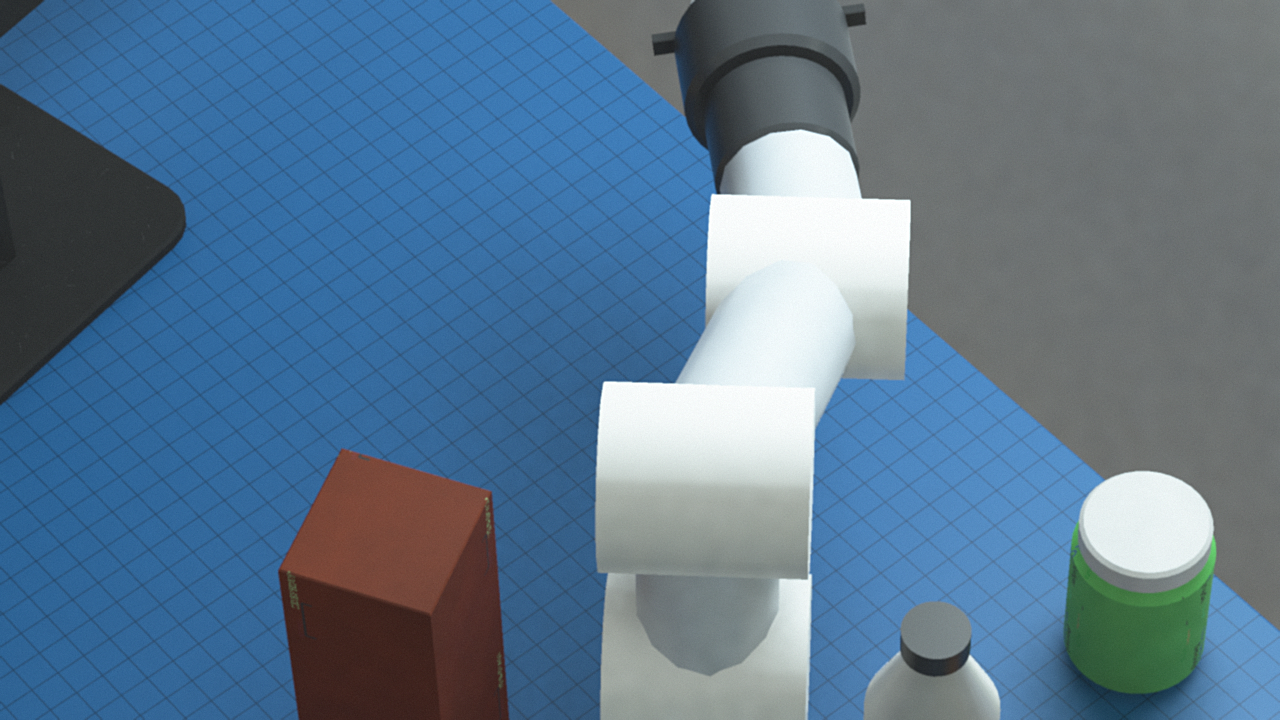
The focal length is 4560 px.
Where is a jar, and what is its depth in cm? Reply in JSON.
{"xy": [1139, 583], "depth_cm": 205.8}
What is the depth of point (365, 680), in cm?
198.6
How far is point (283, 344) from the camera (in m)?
2.271
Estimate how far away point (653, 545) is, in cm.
187.3
